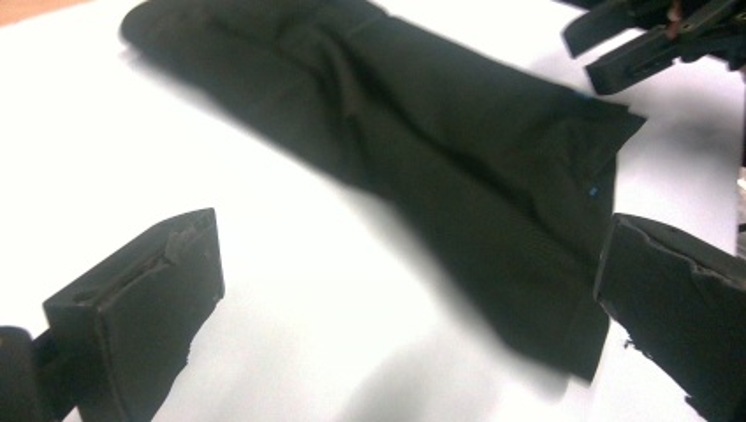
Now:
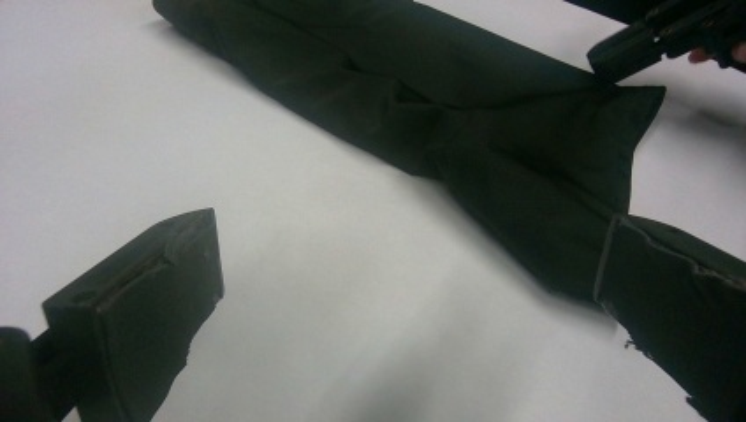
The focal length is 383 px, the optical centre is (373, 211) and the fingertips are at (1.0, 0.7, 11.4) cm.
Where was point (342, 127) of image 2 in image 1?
[317, 154]
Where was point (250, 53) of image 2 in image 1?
[222, 80]
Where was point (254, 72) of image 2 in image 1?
[228, 100]
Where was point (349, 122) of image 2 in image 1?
[323, 149]
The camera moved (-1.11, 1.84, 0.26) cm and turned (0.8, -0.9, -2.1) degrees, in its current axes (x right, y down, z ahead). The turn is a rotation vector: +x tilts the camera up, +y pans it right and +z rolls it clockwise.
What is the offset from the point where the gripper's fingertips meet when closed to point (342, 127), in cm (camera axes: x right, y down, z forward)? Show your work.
In image 1: (317, 154)
Lens distortion: small
With the camera's turn undone = (317, 154) rotated by (-0.8, 0.9, 2.1) degrees = (325, 158)
Parallax in y = 158 - 127 = 31 px
Pixels from centre = 158 - 211 = -53 px
Depth = (focal length · move down - pixels from centre · move ahead) / parallax = (383 · 1.84 - (-53) · 0.26) / 31 = (704.72 - (-13.78)) / 31 = 718.5 / 31 = 23.2 cm
Right of the camera = (x - centre x) · depth / focal length = (342 - 373) · 23.2 / 383 = -1.9 cm
Down from the camera = (y - centre y) · depth / focal length = (127 - 211) · 23.2 / 383 = -5.1 cm
From the fingertips = (right, down, depth) - fingertips = (-1.9, -5.1, 23.2) - (1.0, 0.7, 11.4) = (-2.9, -5.8, 11.8) cm
Between the fingers? no
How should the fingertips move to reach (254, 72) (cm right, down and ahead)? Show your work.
In image 1: (228, 100)
Lens distortion: small
With the camera's turn undone = (228, 100) rotated by (-0.8, 0.9, 2.1) degrees = (239, 101)
Parallax in y = 101 - 72 = 29 px
Pixels from centre = 101 - 211 = -110 px
Depth = (focal length · move down - pixels from centre · move ahead) / parallax = (383 · 1.84 - (-110) · 0.26) / 29 = (704.72 - (-28.6)) / 29 = 733.32 / 29 = 25.3 cm
Right of the camera = (x - centre x) · depth / focal length = (254 - 373) · 25.3 / 383 = -7.9 cm
Down from the camera = (y - centre y) · depth / focal length = (72 - 211) · 25.3 / 383 = -9.2 cm
From the fingertips = (right, down, depth) - fingertips = (-7.9, -9.2, 25.3) - (1.0, 0.7, 11.4) = (-8.9, -9.9, 13.9) cm
Between the fingers? no
